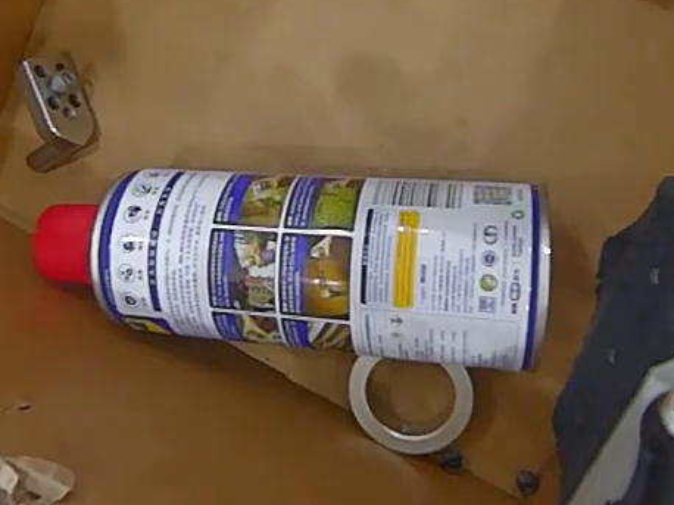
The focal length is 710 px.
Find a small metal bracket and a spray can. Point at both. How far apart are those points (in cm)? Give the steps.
Small metal bracket: at (52, 83), depth ~ 29.9 cm
Spray can: at (371, 267), depth ~ 22.7 cm
Gap across the image ~ 14.7 cm
Depth gap = 29.9 - 22.7 = 7.2 cm
Distance = sqrt(gap across the image**2 + depth gap**2) = sqrt(14.7**2 + 7.2**2) = 16.4 cm
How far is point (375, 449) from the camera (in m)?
0.28
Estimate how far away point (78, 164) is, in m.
0.32
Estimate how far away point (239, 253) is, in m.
0.24
